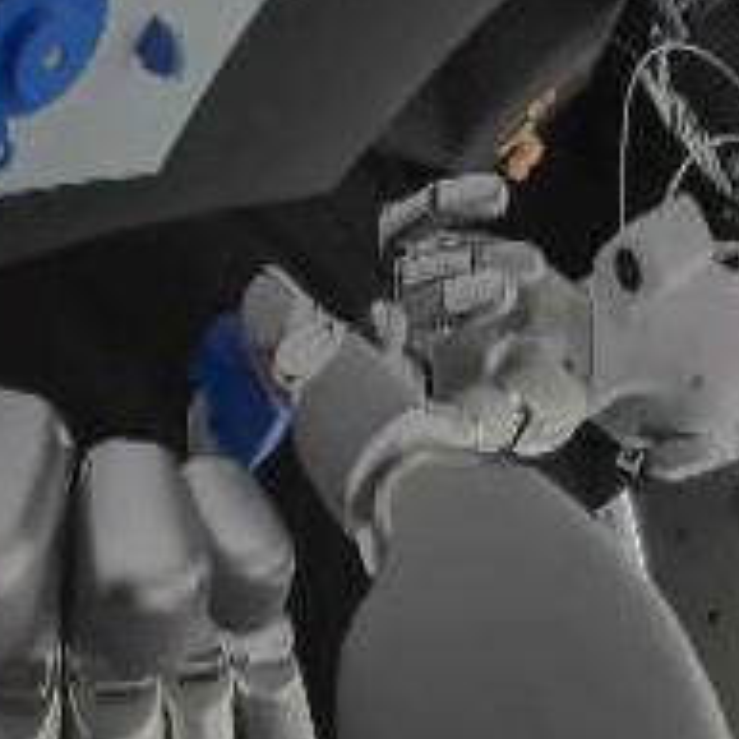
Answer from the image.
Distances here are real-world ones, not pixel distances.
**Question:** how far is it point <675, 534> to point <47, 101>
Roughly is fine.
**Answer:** About 3.11 metres.

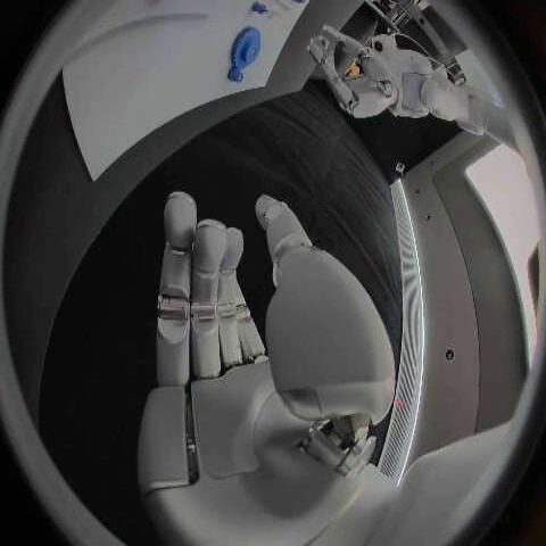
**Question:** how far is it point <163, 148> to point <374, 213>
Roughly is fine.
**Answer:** About 2.05 metres.

